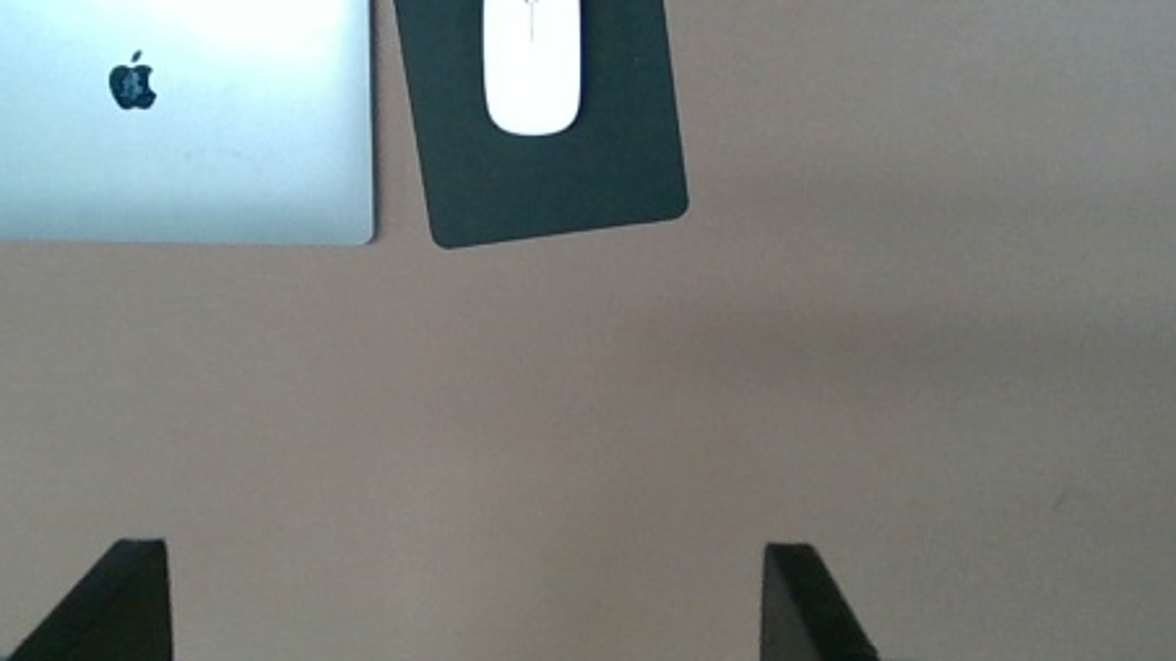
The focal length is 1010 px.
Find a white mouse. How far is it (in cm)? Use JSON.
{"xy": [534, 61], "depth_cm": 61.6}
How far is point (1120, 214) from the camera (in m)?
0.625
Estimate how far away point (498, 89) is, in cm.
62.0
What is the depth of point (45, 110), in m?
0.640
